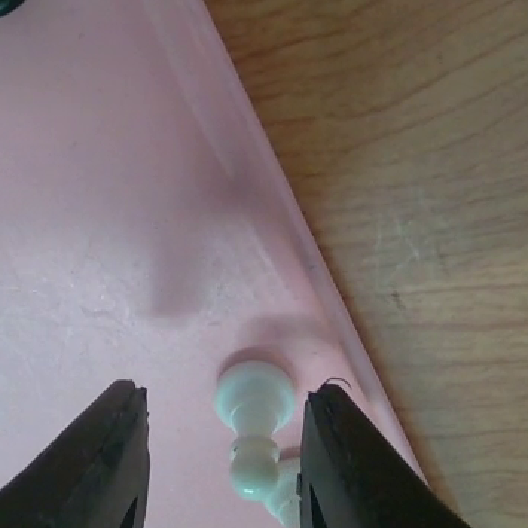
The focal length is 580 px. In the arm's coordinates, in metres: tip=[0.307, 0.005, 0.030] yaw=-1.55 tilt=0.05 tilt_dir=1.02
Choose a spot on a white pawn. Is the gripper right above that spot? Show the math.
White pawn: at (255, 390)
Spot straight below the gripper: (234, 349)
Gap right in the image ≈ 0.004 m
Gap up in the image ≈ -0.004 m
Image right, in the arm's axes = (cos(yaw), sin(yaw)) = (cos(-1.55), sin(-1.55)) = (0.021, -1.000)
Image up, in the arm's axes = (-sin(yaw), cos(yaw)) = (1.000, 0.021)
Move = gap right * image right + gap up * image up = 0.004 * (0.021, -1.000) + (-0.004) * (1.000, 0.021) = (-0.004, -0.004) m
Target = tip + move = (0.307, 0.005) + (-0.004, -0.004) = (0.303, 0.001) m
Length of the move = sqrt((-0.004)^2 + (-0.004)^2) = 0.006 m
Lined up (within 0.02 m)? 0.006 < 0.02, so yes
